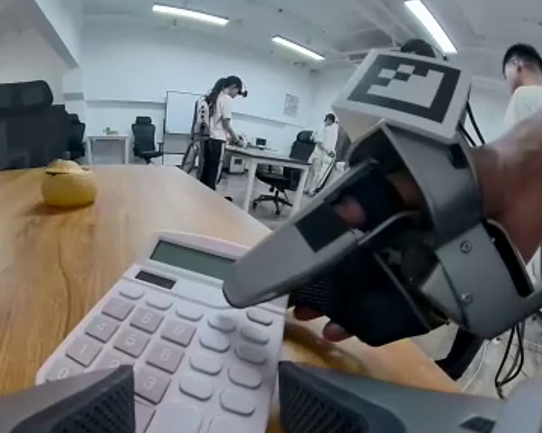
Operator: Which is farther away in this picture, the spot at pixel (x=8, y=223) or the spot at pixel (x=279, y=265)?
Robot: the spot at pixel (x=8, y=223)
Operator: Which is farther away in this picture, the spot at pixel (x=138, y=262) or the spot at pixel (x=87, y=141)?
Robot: the spot at pixel (x=87, y=141)
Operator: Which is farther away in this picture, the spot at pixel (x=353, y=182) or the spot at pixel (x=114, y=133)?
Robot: the spot at pixel (x=114, y=133)
